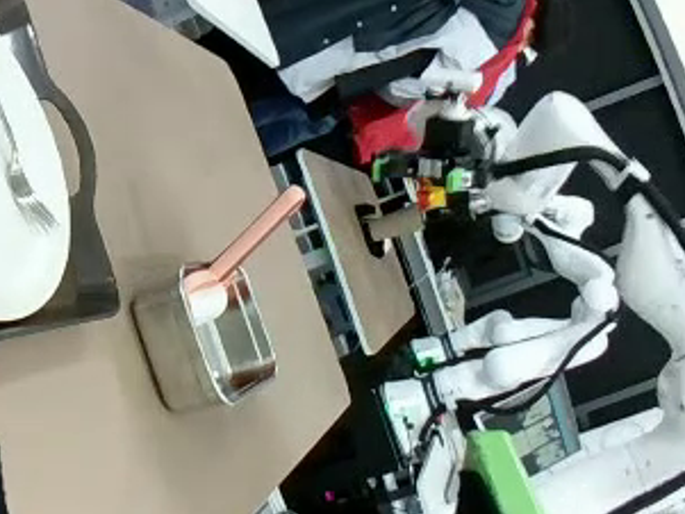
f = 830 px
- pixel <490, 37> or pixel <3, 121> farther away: pixel <490, 37>
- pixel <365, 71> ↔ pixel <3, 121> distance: 1.73 metres
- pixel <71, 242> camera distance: 0.60 metres
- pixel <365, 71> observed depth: 2.20 metres
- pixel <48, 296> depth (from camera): 0.52 metres
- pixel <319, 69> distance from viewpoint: 2.19 metres
